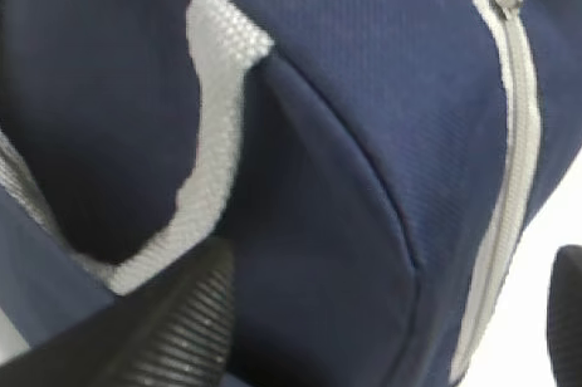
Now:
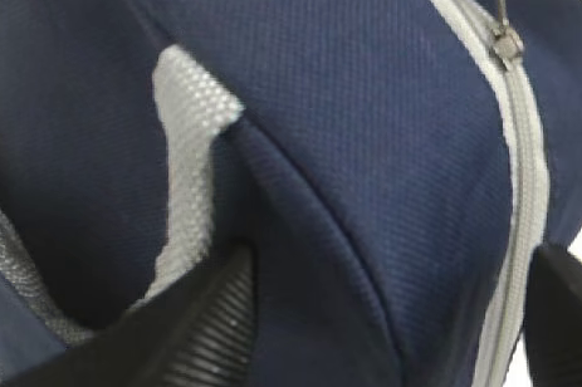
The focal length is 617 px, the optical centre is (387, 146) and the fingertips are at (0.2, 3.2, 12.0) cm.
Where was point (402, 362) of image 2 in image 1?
[416, 271]
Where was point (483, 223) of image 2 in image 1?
[483, 157]
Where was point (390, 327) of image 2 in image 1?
[406, 239]
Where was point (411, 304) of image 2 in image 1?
[424, 220]
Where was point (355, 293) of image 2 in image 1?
[375, 209]
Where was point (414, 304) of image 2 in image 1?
[426, 220]
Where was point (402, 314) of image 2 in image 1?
[417, 228]
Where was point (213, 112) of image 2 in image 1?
[245, 46]
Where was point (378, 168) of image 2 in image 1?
[395, 101]
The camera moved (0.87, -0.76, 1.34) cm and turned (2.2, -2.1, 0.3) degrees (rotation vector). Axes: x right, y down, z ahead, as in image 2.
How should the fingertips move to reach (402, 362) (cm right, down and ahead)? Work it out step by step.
Match in image 1: (416, 271)
Lens distortion: small
Without the rotation = (416, 271) rotated by (-2.2, 2.1, -0.3) degrees = (440, 296)
Disparity in y = 296 - 362 = -66 px
Pixels from centre = 296 - 146 = 150 px
Depth = (focal length · move down - pixels from centre · move ahead) / disparity = (617 · (-0.76) - 150 · 1.34) / (-66) = (-468.92 - 201) / (-66) = -669.92 / (-66) = 10.2 cm
Right of the camera = (x - centre x) · depth / focal length = (402 - 387) · 10.2 / 617 = 0.2 cm
Down from the camera = (y - centre y) · depth / focal length = (362 - 146) · 10.2 / 617 = 3.6 cm
From the fingertips = (right, down, depth) - fingertips = (0.2, 3.6, 10.2) - (0.2, 3.2, 12.0) = (0.0, 0.4, -1.8) cm
Between the fingers? yes
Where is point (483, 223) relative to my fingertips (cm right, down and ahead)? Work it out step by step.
Match in image 1: (483, 157)
Lens distortion: small
Without the rotation = (483, 157) rotated by (-2.2, 2.1, -0.3) degrees = (507, 180)
Disparity in y = 180 - 223 = -43 px
Pixels from centre = 180 - 146 = 34 px
Depth = (focal length · move down - pixels from centre · move ahead) / disparity = (617 · (-0.76) - 34 · 1.34) / (-43) = (-468.92 - 45.56) / (-43) = -514.48 / (-43) = 12.0 cm
Right of the camera = (x - centre x) · depth / focal length = (483 - 387) · 12.0 / 617 = 1.9 cm
Down from the camera = (y - centre y) · depth / focal length = (223 - 146) · 12.0 / 617 = 1.5 cm
From the fingertips = (right, down, depth) - fingertips = (1.9, 1.5, 12.0) - (0.2, 3.2, 12.0) = (1.7, -1.7, 0.0) cm
Between the fingers? maybe
